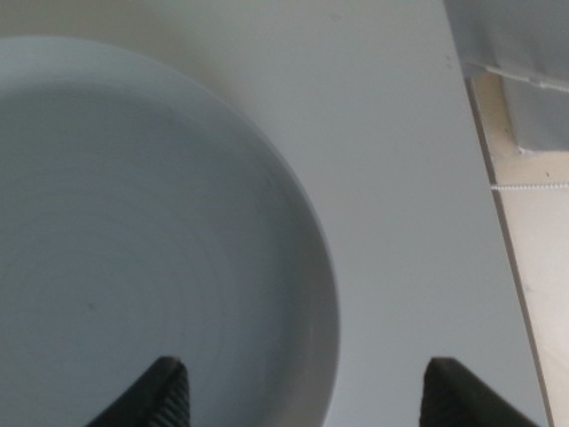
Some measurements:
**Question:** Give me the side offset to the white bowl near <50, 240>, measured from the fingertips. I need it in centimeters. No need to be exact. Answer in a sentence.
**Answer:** Centering the tool tip on the white bowl near <50, 240> calls for a sideways translation of 9cm to the left.

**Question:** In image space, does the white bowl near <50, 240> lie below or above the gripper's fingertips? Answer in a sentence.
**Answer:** In the frame, the white bowl near <50, 240> is above the gripper's fingertips.

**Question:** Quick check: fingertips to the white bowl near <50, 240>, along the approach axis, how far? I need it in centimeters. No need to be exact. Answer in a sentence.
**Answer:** In the gripper's forward direction, the gap from the tips to the white bowl near <50, 240> measures 10cm.

